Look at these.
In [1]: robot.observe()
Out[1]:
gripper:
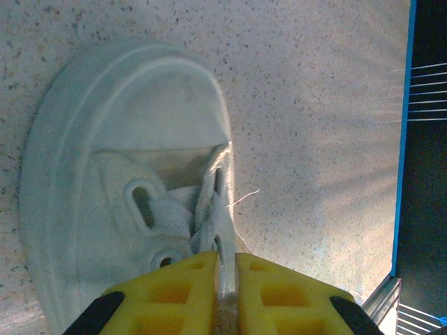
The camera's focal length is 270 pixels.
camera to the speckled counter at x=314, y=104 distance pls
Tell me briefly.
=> 29.4 cm or so.
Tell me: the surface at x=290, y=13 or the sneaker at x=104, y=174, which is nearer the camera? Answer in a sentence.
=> The sneaker at x=104, y=174 is the nearer one.
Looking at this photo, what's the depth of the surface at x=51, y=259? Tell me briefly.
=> 10.5 cm from the camera.
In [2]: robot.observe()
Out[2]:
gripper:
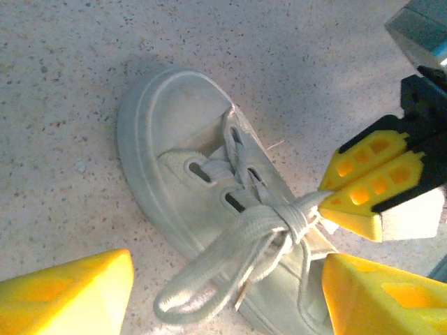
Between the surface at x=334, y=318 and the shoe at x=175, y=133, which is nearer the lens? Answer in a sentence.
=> The surface at x=334, y=318 is the nearer one.
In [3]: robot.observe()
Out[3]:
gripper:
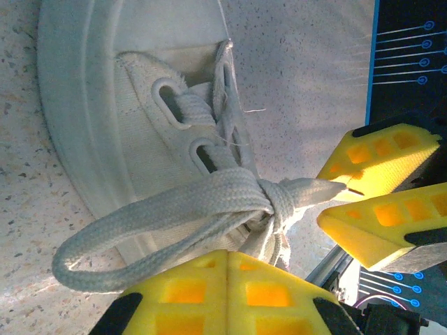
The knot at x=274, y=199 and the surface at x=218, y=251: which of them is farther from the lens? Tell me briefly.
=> Farther: the knot at x=274, y=199
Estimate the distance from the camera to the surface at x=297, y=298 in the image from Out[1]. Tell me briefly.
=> Looks like 6.8 cm.
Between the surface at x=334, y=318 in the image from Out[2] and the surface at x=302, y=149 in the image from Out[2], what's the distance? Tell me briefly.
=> Straight line: 22.0 cm.
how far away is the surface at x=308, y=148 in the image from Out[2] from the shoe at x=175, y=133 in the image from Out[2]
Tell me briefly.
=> Looks like 17.1 cm.
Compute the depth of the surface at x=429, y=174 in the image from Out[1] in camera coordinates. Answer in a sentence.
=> That's 57.4 cm.
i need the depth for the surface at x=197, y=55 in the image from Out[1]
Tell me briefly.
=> Estimated at 18.1 cm.
